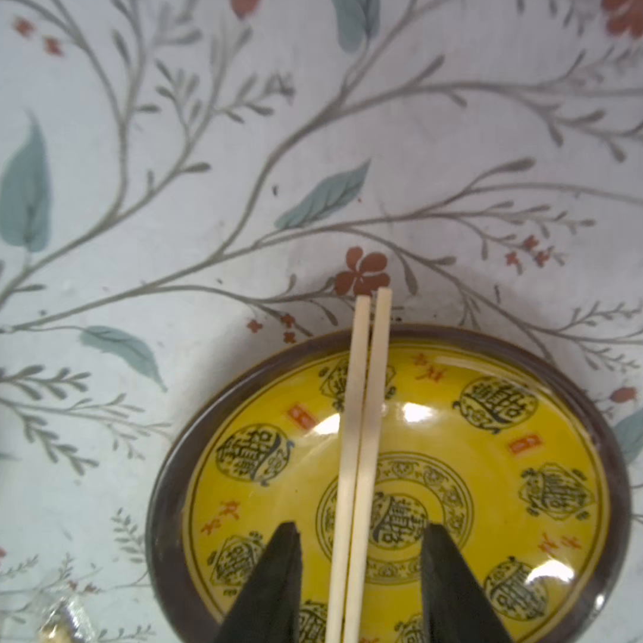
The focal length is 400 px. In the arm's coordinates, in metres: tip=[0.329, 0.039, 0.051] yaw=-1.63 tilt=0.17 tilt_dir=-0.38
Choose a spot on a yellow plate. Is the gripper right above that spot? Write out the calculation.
Yellow plate: at (498, 461)
Going straight down, the gripper lands at: (359, 477)
Offset right in the image ≈ 0.047 m
Offset up in the image ≈ -0.005 m, after correcting for the viewing angle (in raw pixels, the point is above the landing spot)
Image right, in the arm's axes = (cos(yaw), sin(yaw)) = (cos(-1.63), sin(-1.63)) = (-0.059, -0.998)
Image up, in the arm's axes = (-sin(yaw), cos(yaw)) = (0.998, -0.059)
Move = offset right * image right + offset up * image up = 0.047 * (-0.059, -0.998) + (-0.005) * (0.998, -0.059) = (-0.008, -0.047) m
Goal = tip + move = (0.329, 0.039) + (-0.008, -0.047) = (0.321, -0.008) m
Length of the move = sqrt((-0.008)^2 + (-0.047)^2) = 0.048 m
Lined up (within 0.02 m)? 0.048 >= 0.02, so no
